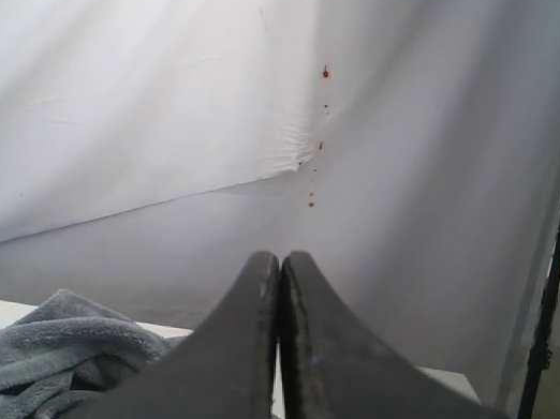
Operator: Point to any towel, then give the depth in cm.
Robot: (33, 368), 47.2 cm
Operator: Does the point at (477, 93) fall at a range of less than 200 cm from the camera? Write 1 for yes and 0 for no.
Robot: 1
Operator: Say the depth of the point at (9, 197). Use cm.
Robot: 99.0 cm
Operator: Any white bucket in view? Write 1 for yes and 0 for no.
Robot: 0
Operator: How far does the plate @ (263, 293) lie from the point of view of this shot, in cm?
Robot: no plate visible
